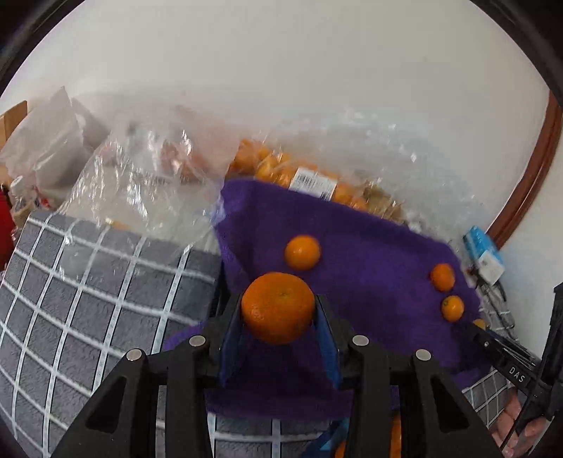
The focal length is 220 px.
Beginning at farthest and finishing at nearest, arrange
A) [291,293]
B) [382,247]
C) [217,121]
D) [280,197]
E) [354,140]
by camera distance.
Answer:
[217,121], [354,140], [382,247], [280,197], [291,293]

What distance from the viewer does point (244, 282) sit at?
0.150 metres

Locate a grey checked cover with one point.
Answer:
(88, 282)

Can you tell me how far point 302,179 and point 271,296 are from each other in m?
0.213

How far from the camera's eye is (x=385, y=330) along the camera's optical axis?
0.175 meters

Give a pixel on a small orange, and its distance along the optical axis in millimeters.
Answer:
[303, 252], 184 millimeters

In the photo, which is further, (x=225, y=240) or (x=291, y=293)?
(x=225, y=240)

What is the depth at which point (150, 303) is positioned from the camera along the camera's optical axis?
0.451ft

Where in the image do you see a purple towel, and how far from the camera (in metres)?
(369, 247), 0.254 metres

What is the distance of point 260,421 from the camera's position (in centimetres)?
10.6

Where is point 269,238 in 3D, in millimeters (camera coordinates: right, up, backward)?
(-9, 6, -211)

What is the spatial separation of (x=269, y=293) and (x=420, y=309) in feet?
0.676

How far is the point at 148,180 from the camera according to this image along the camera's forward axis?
18.2 centimetres

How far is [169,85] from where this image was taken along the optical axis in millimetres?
264

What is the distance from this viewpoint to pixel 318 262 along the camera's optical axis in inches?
8.36

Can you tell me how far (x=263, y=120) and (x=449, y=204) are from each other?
0.375m

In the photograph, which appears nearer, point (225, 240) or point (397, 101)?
point (225, 240)

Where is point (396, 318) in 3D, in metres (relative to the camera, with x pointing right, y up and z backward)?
(0.121, -0.075, -0.189)

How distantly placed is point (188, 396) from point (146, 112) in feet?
0.946

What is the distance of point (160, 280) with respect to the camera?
152 mm
